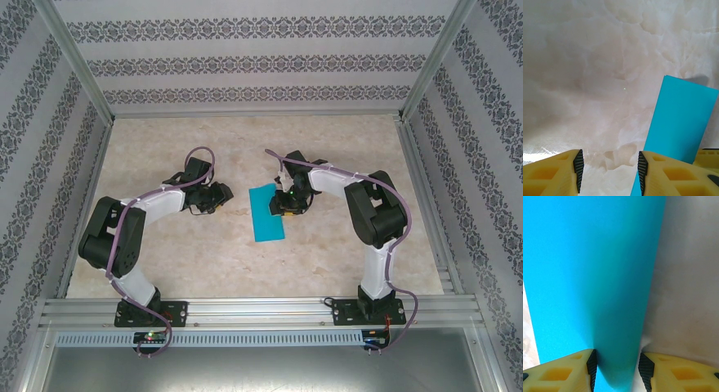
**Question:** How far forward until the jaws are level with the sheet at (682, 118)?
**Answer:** 9.4 centimetres

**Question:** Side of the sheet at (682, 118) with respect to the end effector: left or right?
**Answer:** right

